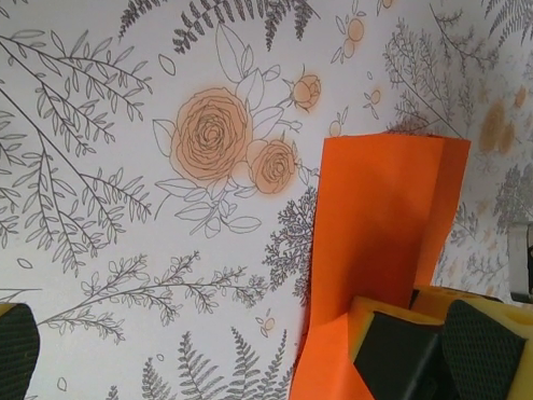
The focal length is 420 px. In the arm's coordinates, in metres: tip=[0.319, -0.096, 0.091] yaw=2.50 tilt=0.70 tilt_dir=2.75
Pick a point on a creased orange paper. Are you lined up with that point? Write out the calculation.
Creased orange paper: at (389, 188)
Going straight down, the gripper lands at: (100, 215)
Gap right in the image: about 0.179 m
Gap up in the image: about -0.031 m (measured in the arm's xy plane; from this camera angle, the point appears above the landing spot)
Image right, in the arm's axes = (cos(yaw), sin(yaw)) = (cos(2.50), sin(2.50)) = (-0.801, 0.598)
Image up, in the arm's axes = (-sin(yaw), cos(yaw)) = (-0.598, -0.801)
Move = gap right * image right + gap up * image up = 0.179 * (-0.801, 0.598) + (-0.031) * (-0.598, -0.801) = (-0.125, 0.132) m
New position = tip + move = (0.319, -0.096) + (-0.125, 0.132) = (0.194, 0.036) m
Length of the move = sqrt((-0.125)^2 + 0.132^2) = 0.182 m
Lined up (within 0.02 m)? 0.182 >= 0.02, so no
